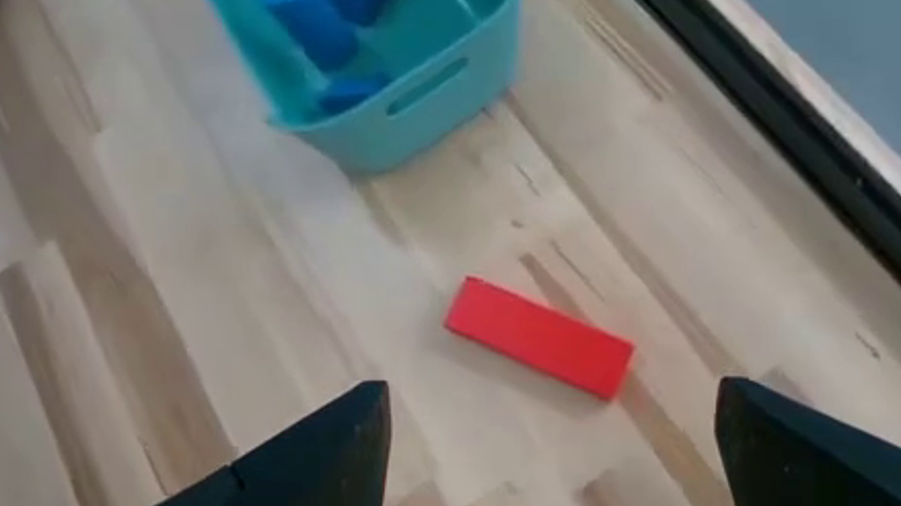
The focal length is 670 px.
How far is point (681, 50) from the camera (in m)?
0.37
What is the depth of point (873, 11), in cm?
128.8
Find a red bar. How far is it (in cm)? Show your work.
Location: (539, 338)
Edge pixels: (453, 297), (628, 375)
Apparent size = √((628 − 453)² + (375 − 297)²) = 192 px
Real size ≈ 9.3 cm
Depth = focal length × real size ÷ apparent size = 670 × 9.3 ÷ 192 = 32.5 cm
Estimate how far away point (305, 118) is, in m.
0.39
